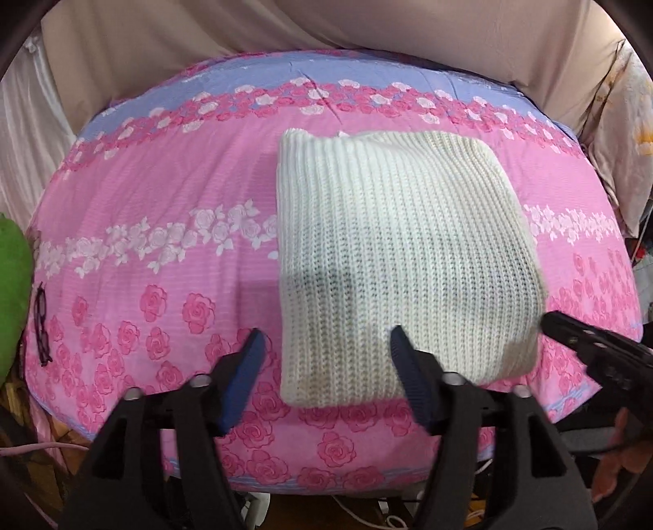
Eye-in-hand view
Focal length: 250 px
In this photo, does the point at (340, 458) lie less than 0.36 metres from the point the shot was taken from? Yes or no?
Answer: yes
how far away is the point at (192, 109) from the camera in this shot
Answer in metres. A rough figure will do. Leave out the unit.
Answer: 0.33
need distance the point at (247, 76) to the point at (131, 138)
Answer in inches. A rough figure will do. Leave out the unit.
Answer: 10
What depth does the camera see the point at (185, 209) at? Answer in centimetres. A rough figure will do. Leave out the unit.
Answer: 25
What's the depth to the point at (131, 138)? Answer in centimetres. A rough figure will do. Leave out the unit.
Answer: 31
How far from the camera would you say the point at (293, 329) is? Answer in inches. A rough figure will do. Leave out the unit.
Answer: 6
